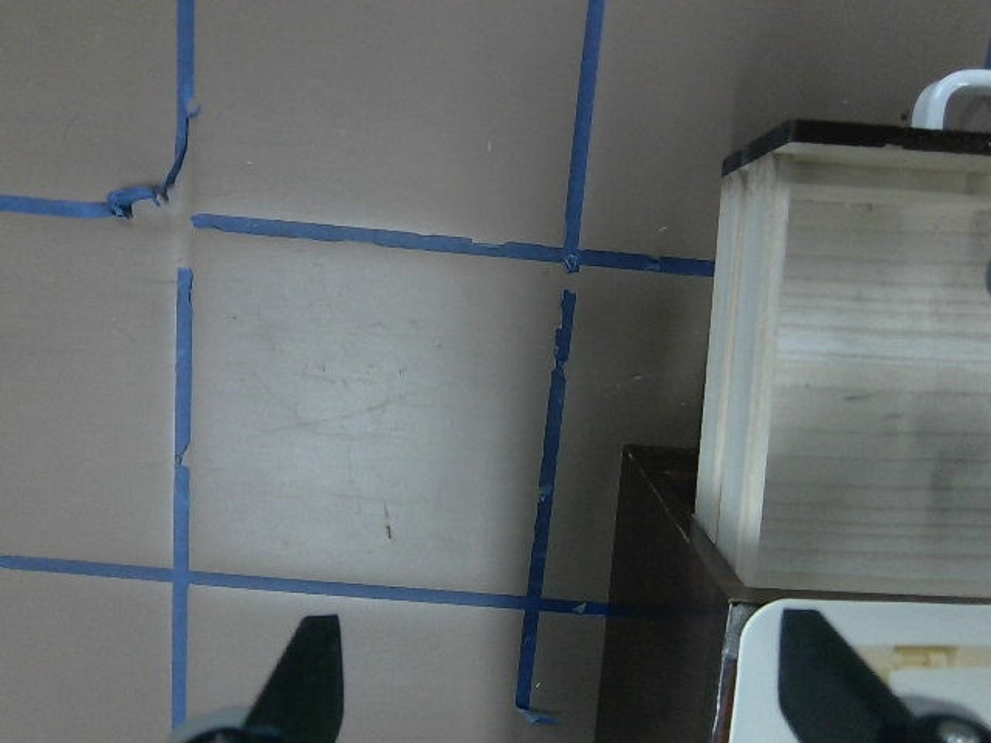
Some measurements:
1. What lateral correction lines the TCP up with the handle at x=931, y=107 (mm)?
214mm to the right
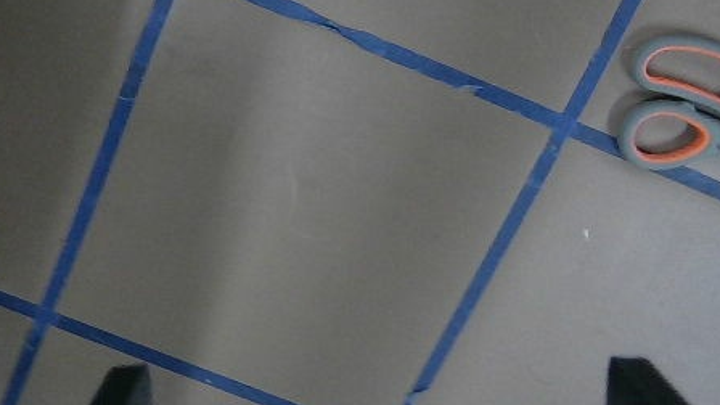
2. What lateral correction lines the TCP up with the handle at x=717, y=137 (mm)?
213mm to the right
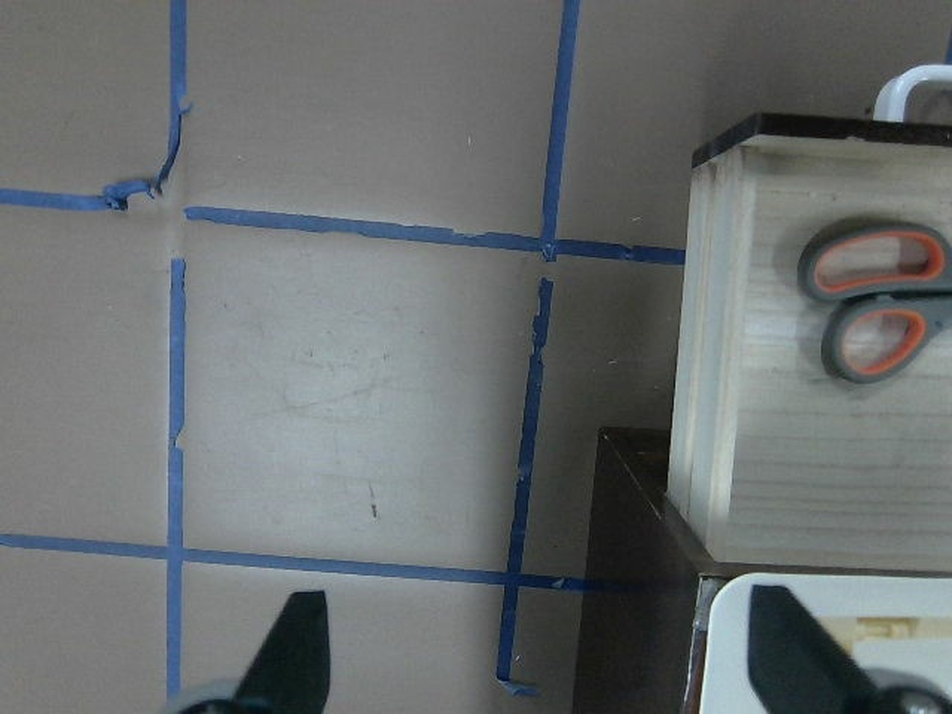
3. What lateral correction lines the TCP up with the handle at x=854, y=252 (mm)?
174mm to the right
